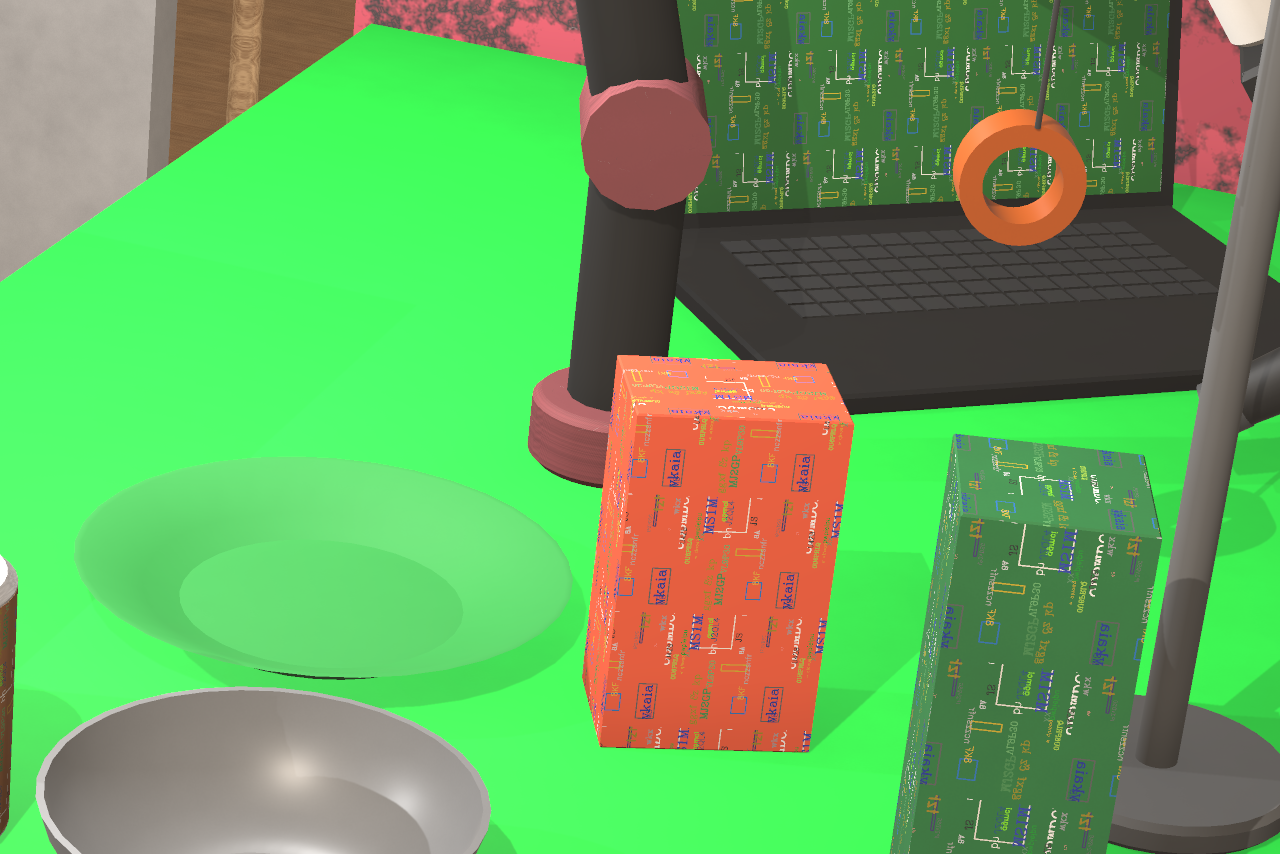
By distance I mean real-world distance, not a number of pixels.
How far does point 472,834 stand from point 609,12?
1.529 feet

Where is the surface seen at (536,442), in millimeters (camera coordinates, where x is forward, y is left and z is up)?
(1759, 50, -8)

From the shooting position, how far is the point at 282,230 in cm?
202.1

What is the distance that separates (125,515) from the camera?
1.620 m

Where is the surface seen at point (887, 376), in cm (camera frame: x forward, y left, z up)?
(188.5, -12.9, 2.6)

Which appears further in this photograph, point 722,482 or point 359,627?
point 359,627

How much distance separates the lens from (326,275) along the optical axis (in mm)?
1966

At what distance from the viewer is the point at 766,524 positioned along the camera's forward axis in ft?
4.849

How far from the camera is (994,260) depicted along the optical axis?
6.762 feet

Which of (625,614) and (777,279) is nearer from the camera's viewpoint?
(625,614)

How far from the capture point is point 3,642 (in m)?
1.351

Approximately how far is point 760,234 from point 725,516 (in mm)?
605

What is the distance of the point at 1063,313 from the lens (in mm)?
1996

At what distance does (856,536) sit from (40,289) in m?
0.470

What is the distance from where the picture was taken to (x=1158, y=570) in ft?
5.673

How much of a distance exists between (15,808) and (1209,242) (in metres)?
0.951

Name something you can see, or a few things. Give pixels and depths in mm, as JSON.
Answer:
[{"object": "box", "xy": [715, 553], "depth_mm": 1480}]

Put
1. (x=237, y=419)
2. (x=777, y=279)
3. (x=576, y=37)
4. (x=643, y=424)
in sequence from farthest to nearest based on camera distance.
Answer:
(x=576, y=37) → (x=777, y=279) → (x=237, y=419) → (x=643, y=424)
